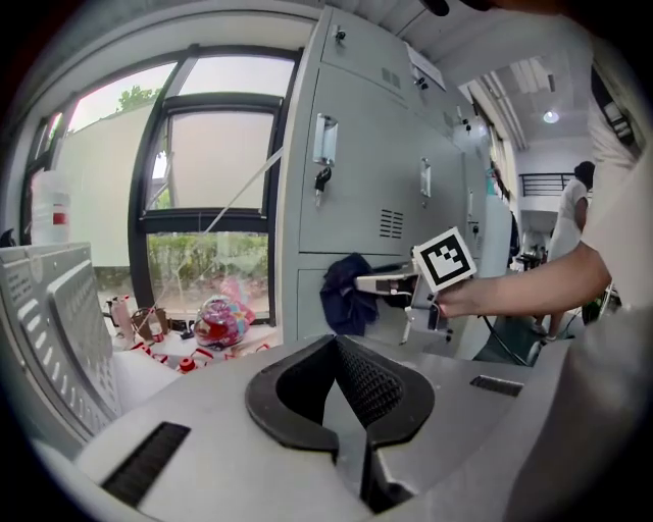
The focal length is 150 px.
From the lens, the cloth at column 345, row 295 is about 28.0 cm away.
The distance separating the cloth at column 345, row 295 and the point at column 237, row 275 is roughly 93.0 cm.
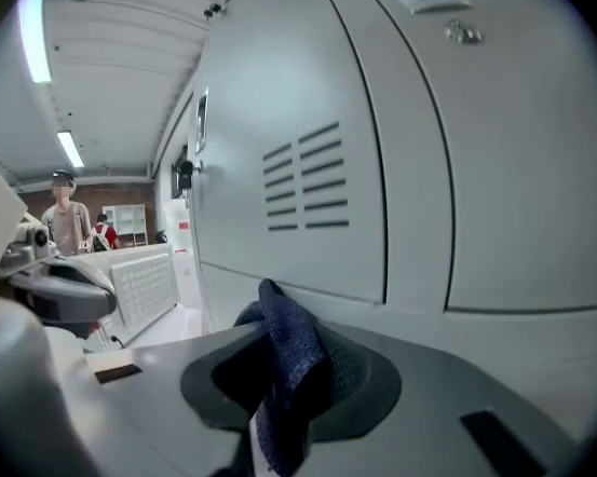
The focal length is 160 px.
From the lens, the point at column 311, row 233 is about 11.4 cm away.
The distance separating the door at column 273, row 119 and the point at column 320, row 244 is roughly 11.5 cm.
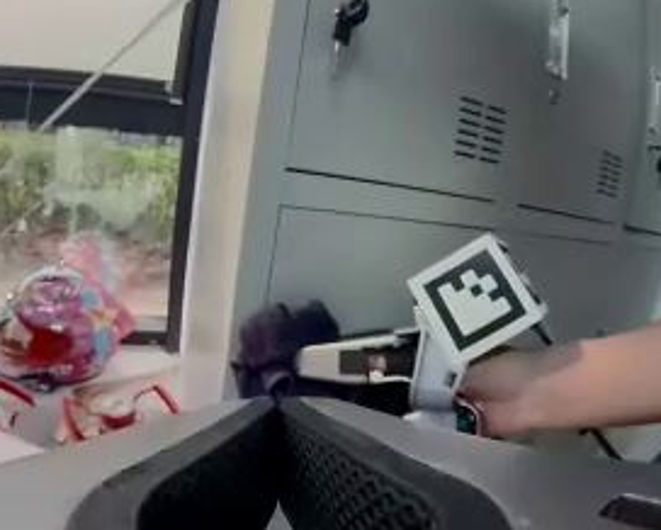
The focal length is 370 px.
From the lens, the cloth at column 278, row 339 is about 31.1 cm away.
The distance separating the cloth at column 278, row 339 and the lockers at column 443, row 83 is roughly 29.0 cm.
